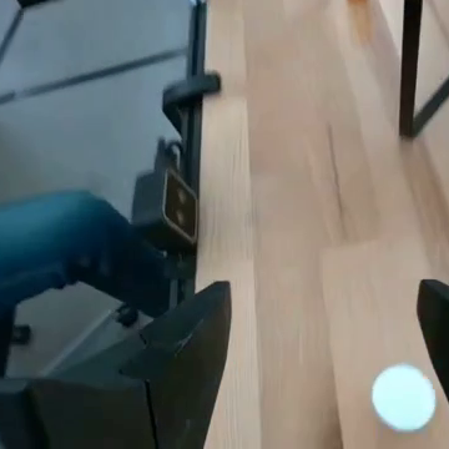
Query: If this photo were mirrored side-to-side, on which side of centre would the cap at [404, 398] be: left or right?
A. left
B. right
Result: A
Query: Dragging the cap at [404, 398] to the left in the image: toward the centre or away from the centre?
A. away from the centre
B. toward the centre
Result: B
